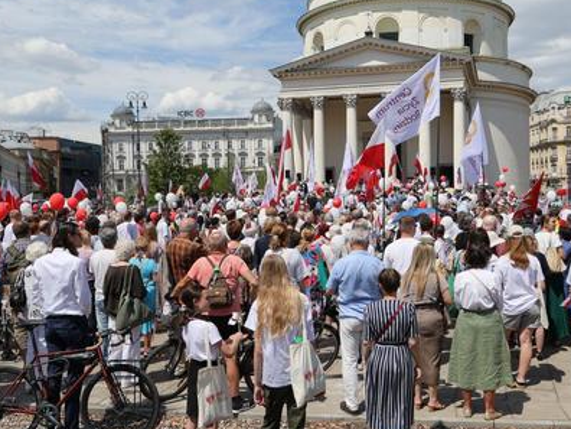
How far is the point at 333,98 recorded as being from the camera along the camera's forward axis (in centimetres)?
5089

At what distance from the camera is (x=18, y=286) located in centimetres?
802

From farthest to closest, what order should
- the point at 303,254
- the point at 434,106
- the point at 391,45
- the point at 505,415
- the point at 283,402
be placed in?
the point at 391,45
the point at 434,106
the point at 303,254
the point at 505,415
the point at 283,402

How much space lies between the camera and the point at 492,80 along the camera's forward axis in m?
57.1

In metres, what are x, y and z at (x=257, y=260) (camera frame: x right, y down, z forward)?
(-0.44, 0.75, 9.92)

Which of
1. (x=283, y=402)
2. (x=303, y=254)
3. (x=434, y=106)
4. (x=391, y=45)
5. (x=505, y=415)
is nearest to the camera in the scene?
(x=283, y=402)

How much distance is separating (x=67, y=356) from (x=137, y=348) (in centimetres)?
160

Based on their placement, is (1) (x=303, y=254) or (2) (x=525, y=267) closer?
(2) (x=525, y=267)

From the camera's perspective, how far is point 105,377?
643 cm

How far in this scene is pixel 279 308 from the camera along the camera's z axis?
5036 mm

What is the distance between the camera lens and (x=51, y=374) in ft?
21.5

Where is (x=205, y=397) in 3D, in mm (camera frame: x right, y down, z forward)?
(-676, 1563, 5265)

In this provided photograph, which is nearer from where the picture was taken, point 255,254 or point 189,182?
point 255,254

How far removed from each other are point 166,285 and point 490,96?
54.1m

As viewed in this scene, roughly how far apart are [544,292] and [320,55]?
41.5 meters

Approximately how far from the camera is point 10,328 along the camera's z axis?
9397mm

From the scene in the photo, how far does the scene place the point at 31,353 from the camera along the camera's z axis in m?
6.97

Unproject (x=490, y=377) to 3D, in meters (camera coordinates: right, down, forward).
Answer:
(2.25, 1.78, 6.53)

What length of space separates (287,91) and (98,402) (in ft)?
146

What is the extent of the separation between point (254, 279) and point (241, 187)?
21.5 metres

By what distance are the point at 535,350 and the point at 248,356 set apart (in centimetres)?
487

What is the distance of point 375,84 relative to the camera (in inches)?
1889

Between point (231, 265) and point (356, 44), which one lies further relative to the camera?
point (356, 44)
